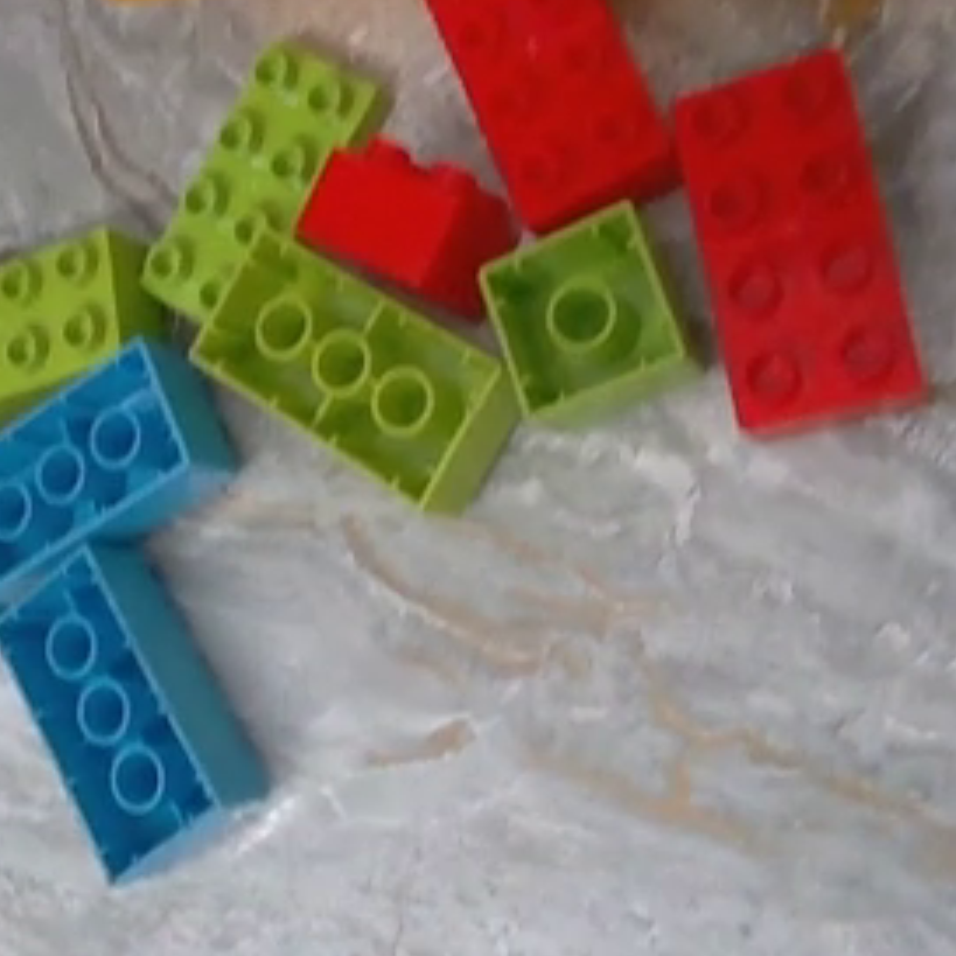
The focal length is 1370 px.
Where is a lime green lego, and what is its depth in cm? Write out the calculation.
Position in the image: (400, 393)
Opposite edges: (224, 292), (494, 454)
Size in pixels = √((494 − 224)² + (454 − 292)²) = 315 px
Real size ≈ 6.7 cm
Distance = focal length × real size / size in pixels = 1370 × 6.7 / 315 = 29.1 cm
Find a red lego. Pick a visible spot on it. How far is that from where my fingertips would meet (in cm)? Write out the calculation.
Where the fingertips would meet: pixel (416, 946), depth ≈ 9.3 cm
Red lego: pixel (803, 271), depth ≈ 23.8 cm
Forward = object depth − fingertip depth = 23.8 − 9.3 = 14.5 cm
Right of the fingertips ≈ 6.9 cm
Down from the fingertips ≈ -6.3 cm
Straight-line distance = √(forward² + right² + down²) = √(14.5² + 6.9² + (-6.3)²) = 17.2 cm
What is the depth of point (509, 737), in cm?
26.9
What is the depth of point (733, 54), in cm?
26.9
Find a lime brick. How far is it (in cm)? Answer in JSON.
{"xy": [1, 337], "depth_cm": 31.4}
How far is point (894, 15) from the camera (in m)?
0.256
